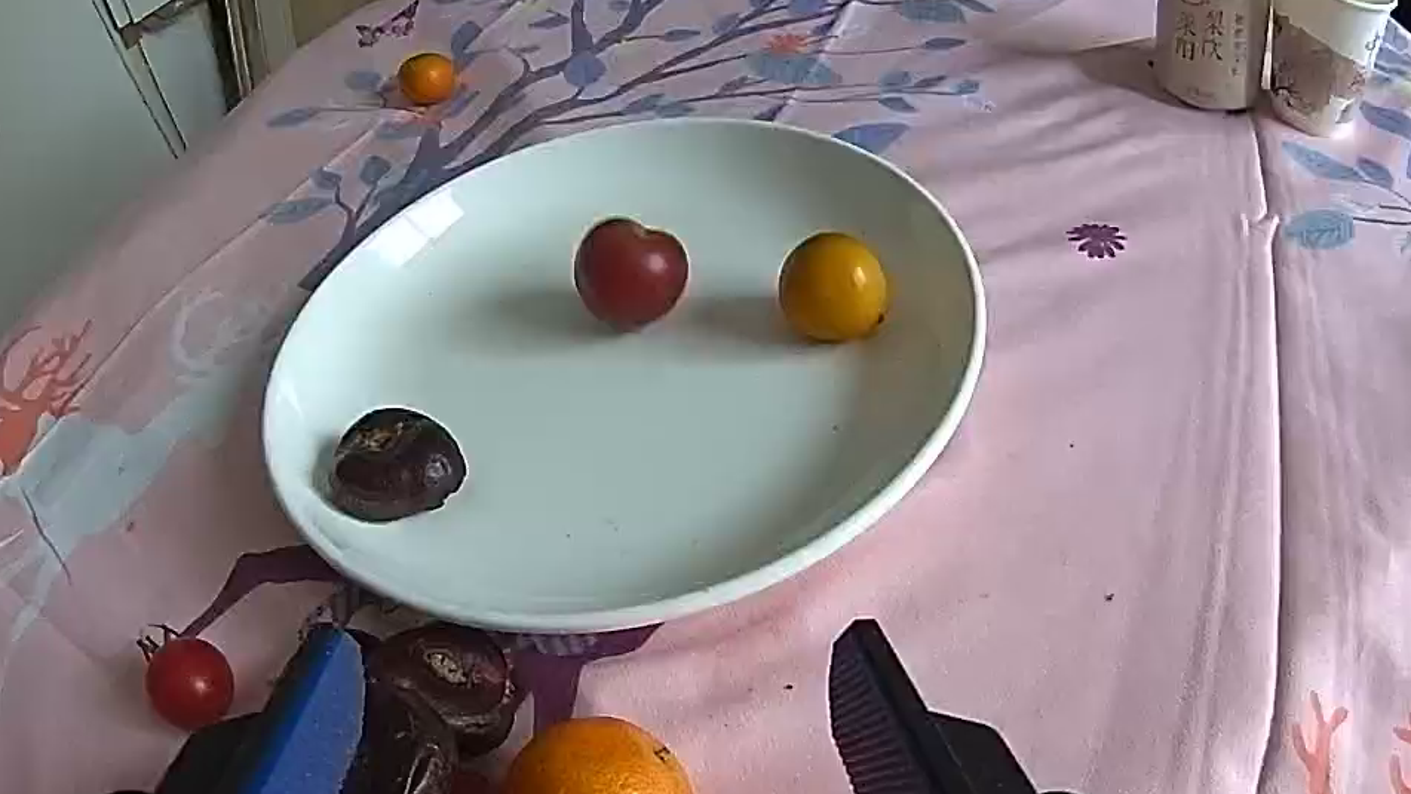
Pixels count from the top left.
Relative to the paper cup seen at x=1331, y=14, the smaller orange seen at x=425, y=74 is on the left in the image.
To place the dark red apple seen at x=631, y=269 at the paper cup seen at x=1331, y=14, the robot would have to move it horizontally to the right in the image.
Pushing the smaller orange seen at x=425, y=74 to the paper cup seen at x=1331, y=14 moves it, in depth from the camera, closer
Pushing the smaller orange seen at x=425, y=74 to the dark red apple seen at x=631, y=269 moves it, in depth from the camera, closer
Along the image's vertical axis, the dark red apple seen at x=631, y=269 is displaced from the paper cup seen at x=1331, y=14 in this direction: down.
